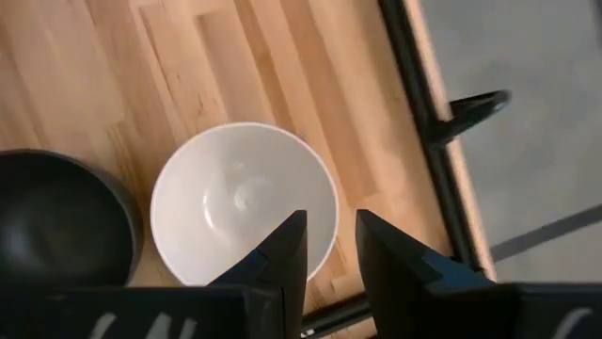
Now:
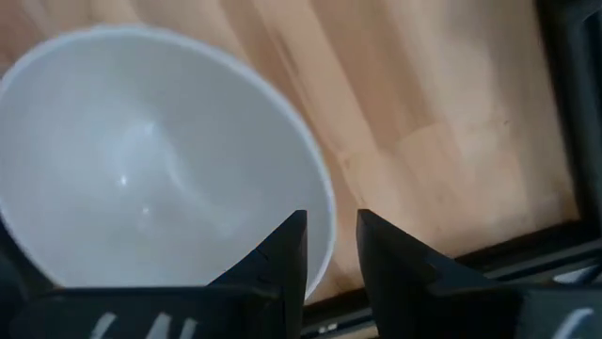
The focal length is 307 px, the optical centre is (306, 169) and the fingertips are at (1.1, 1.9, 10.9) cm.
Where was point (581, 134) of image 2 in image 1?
[446, 202]
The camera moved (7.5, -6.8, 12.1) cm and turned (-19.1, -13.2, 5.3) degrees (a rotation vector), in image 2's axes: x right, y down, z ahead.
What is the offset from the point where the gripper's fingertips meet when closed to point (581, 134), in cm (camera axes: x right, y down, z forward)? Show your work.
In image 1: (446, 202)
Lens distortion: small
Without the rotation = (446, 202) rotated by (19.1, 13.2, -5.3) degrees = (548, 76)
Disparity in y = 76 − 134 = -58 px
Pixels from centre = 76 − 169 = -93 px
Depth = (focal length × move down − pixels from centre × move ahead) / disparity = (307 × (-6.8) − (-93) × 12.1) / (-58) = (-2087.6 − (-1125.3)) / (-58) = -962.3 / (-58) = 16.6 cm
Right of the camera ≈ 15.1 cm
Down from the camera ≈ -2.0 cm
From the fingertips = (right, down, depth) − fingertips = (15.1, -2.0, 16.6) − (1.1, 1.9, 10.9) = (14.0, -3.9, 5.7) cm
Between the fingers? no
